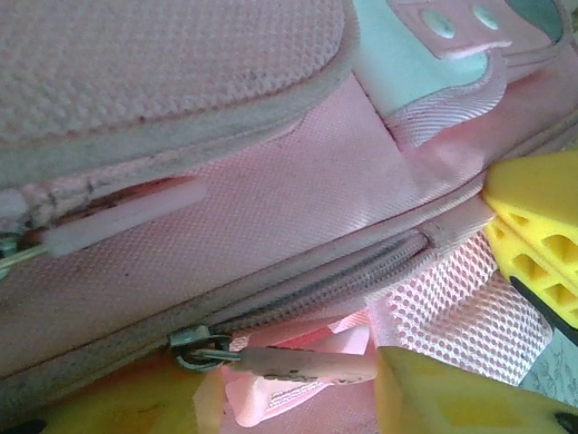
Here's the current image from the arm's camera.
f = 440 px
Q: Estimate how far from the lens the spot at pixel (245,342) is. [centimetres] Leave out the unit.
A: 8.9
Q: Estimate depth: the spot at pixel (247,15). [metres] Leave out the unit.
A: 0.114
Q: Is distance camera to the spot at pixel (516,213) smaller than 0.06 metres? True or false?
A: False.
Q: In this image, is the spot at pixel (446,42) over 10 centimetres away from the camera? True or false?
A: True.
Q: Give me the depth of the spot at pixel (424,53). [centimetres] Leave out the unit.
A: 12.8
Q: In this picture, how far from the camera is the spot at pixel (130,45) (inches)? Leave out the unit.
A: 2.8
